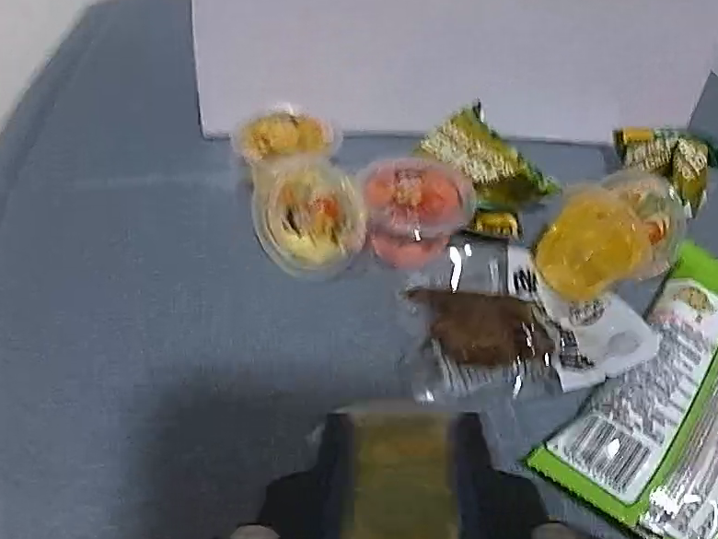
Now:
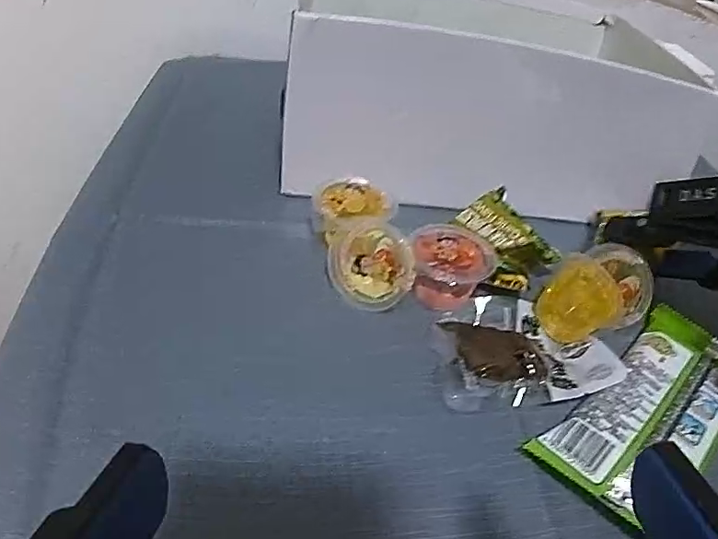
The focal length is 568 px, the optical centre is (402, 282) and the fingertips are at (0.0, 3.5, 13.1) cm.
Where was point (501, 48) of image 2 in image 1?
out of view
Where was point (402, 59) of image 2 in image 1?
out of view
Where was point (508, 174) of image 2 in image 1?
[484, 88]
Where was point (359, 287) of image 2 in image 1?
[296, 250]
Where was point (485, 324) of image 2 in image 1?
[466, 288]
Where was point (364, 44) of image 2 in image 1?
out of view
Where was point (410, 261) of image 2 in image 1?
[358, 210]
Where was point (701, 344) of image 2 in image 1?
out of view
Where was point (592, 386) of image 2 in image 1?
[614, 364]
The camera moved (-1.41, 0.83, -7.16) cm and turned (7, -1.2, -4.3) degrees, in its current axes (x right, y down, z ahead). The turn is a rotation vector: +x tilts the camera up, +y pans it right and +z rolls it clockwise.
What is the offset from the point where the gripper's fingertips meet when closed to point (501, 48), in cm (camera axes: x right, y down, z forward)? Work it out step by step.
Same point in image 1: out of view, so can't triangulate
Estimated depth ≈ 29.7 cm
Right of the camera ≈ 5.5 cm
Down from the camera ≈ -13.2 cm
From the fingertips = (right, down, depth) − fingertips = (5.5, -13.2, 29.7) − (0.0, 3.5, 13.1) = (5.5, -16.7, 16.6) cm
Between the fingers? no
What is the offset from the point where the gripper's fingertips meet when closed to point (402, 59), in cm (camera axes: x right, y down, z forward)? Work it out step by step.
Same point in image 1: out of view, so can't triangulate
Estimated depth ≈ 29.8 cm
Right of the camera ≈ 0.0 cm
Down from the camera ≈ -12.4 cm
From the fingertips = (right, down, depth) − fingertips = (0.0, -12.4, 29.8) − (0.0, 3.5, 13.1) = (0.0, -15.9, 16.7) cm
Between the fingers? no
